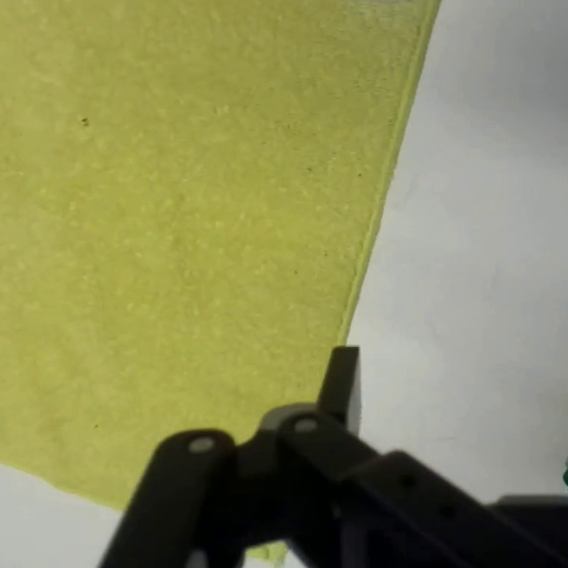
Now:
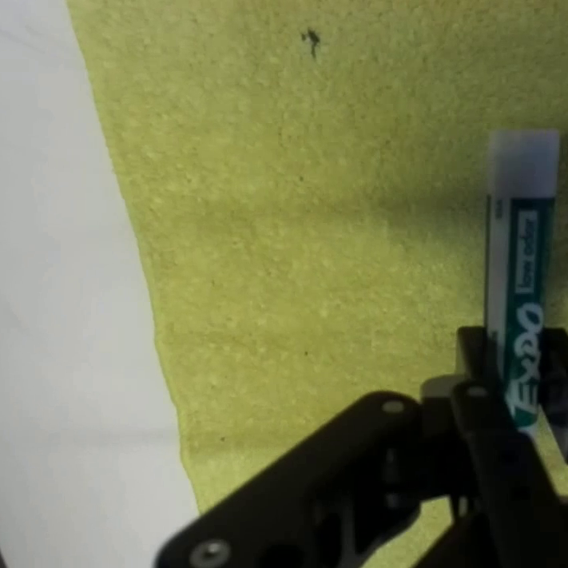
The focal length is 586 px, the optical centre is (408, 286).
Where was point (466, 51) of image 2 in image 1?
out of view
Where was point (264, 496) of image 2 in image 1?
on the gripper
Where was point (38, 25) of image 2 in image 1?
out of view
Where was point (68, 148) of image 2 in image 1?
out of view
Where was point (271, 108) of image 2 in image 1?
out of view
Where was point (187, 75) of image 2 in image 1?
out of view
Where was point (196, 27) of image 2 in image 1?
out of view
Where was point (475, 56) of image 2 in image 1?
out of view
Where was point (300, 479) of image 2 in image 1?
on the gripper
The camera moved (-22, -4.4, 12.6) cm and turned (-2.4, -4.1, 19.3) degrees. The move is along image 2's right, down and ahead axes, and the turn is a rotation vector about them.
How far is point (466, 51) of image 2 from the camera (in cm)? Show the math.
Same point in image 1: out of view, so can't triangulate
Depth by eye ≈ 17.0 cm
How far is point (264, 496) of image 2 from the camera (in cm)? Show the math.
Same point in image 1: it moves with the camera, so can't triangulate
Depth by eye ≈ 9.4 cm
